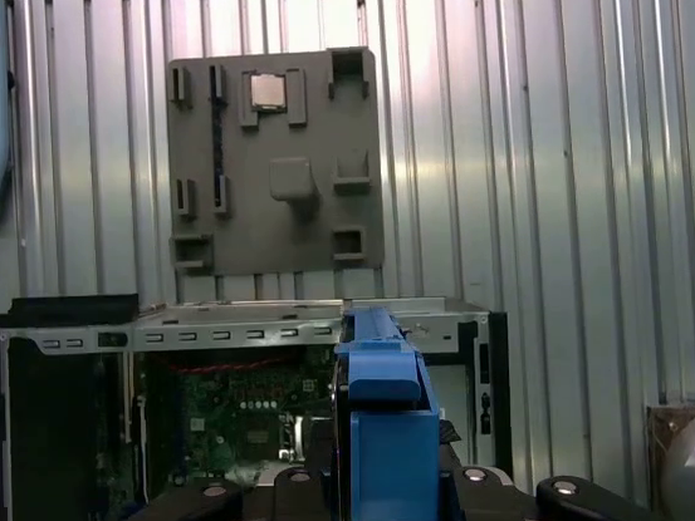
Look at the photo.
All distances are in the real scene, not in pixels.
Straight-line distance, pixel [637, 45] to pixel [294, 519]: 580 millimetres.
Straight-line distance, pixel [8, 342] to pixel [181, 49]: 326 millimetres.
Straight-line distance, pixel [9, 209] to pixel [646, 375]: 668 millimetres.
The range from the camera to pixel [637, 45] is 505 millimetres.
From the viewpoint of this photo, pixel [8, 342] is 331 millimetres away.
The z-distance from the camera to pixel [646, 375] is 503 millimetres.
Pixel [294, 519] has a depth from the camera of 96 millimetres.
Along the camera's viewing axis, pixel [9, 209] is 500 millimetres out.
